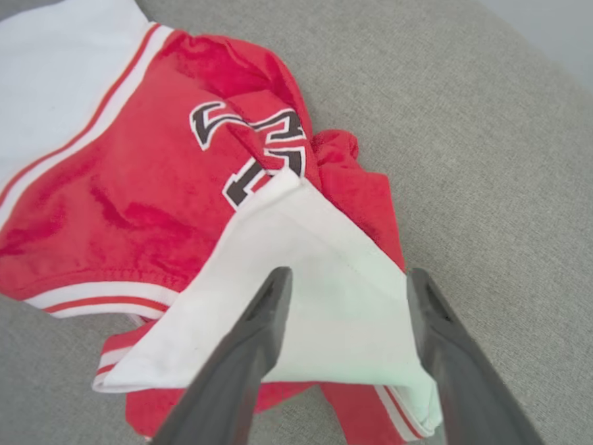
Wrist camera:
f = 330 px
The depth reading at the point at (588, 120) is 23.9 cm.
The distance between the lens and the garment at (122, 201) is 16.5 cm.
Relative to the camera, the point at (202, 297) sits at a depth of 13.3 cm.
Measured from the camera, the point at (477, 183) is 21.2 cm away.
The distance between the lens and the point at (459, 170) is 21.2 cm.
